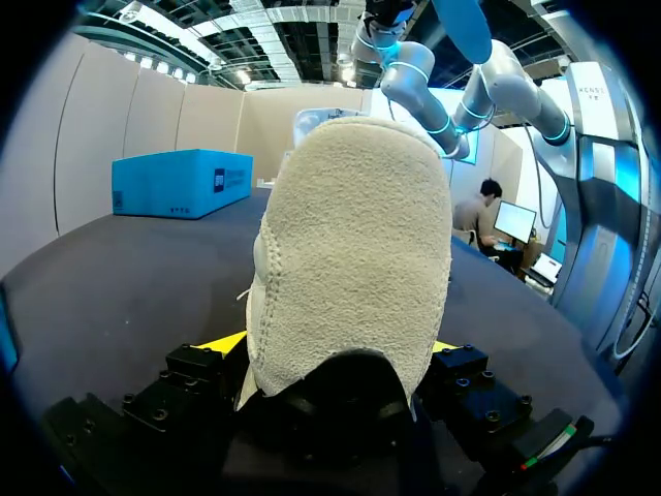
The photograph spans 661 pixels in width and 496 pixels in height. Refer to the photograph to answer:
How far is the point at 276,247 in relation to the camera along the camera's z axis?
0.062m

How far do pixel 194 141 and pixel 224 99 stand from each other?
2.081 ft

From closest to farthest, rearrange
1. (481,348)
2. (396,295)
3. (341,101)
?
(396,295) < (481,348) < (341,101)

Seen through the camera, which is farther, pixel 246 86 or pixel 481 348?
pixel 246 86

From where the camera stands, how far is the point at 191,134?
186.9 cm

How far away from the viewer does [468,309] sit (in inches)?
7.99

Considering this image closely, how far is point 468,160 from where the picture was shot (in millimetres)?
1341

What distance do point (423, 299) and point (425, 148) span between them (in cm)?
4.7

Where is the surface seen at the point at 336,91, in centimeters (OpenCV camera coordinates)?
(8.8, -178.5, 192.8)

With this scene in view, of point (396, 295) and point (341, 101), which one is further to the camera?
point (341, 101)

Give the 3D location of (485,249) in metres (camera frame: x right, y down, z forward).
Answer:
(1.489, -0.036, 1.674)

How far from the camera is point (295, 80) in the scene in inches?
159.92

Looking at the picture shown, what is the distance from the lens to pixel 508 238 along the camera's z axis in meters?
1.880

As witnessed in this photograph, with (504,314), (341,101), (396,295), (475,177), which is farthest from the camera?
(341,101)

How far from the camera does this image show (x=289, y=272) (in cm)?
6.0

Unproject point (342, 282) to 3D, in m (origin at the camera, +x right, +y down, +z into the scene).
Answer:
(0.004, 0.008, 0.059)

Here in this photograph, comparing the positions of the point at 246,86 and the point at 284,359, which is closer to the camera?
the point at 284,359

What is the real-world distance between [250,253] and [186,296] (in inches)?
4.51

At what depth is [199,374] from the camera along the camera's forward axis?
57mm

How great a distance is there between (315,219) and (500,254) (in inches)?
90.64

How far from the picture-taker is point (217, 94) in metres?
1.843

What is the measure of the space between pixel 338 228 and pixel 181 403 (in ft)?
0.231

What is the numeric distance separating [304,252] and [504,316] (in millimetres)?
264
